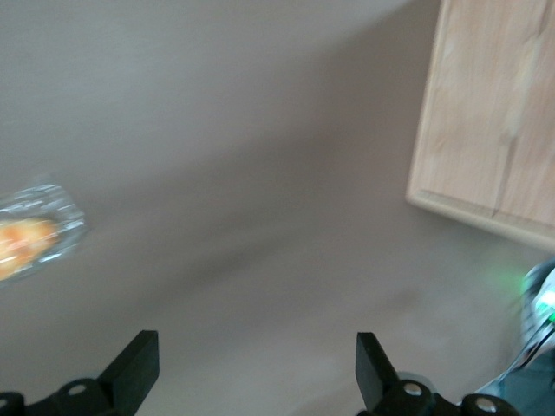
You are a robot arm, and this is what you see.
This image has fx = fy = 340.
1. Is it more than 110 cm from the camera to the box @ (486, 113)? Return a boolean.
False
2. How far do you reckon pixel (231, 49) is from the box @ (486, 113)?
34.1 cm.
3. Pixel (270, 224) — depth?
49.9 cm.
4. How far does the camera sit from pixel (19, 107)?
35.8 cm.
5. Pixel (538, 138) — depth?
37.8 cm.
